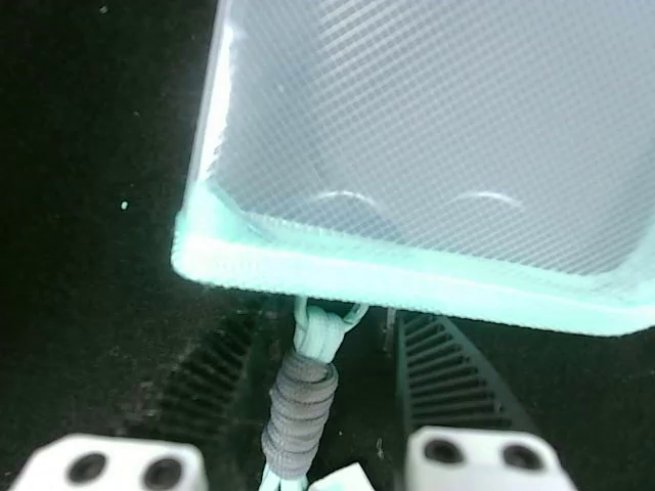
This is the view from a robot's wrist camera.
**Please determine how far apart the point at (294,381) and the point at (587,396) are. [cm]**
8.9 centimeters.

**Tell which is farther away: the point at (375,127) or the point at (569,433).**
The point at (569,433).

**I'm trying to tell which is farther from the camera, the point at (349,31) or the point at (587,396).**
The point at (587,396).

**How much extra depth does the point at (604,421) have over the point at (487,91)? [cm]**
3.0 centimeters.

**Estimate how far from the lens the point at (294,381) is. [cm]**
12.3 centimeters.

**I'm wondering how far the point at (349,31) is from the point at (487,91). [cm]**
3.6 centimeters.

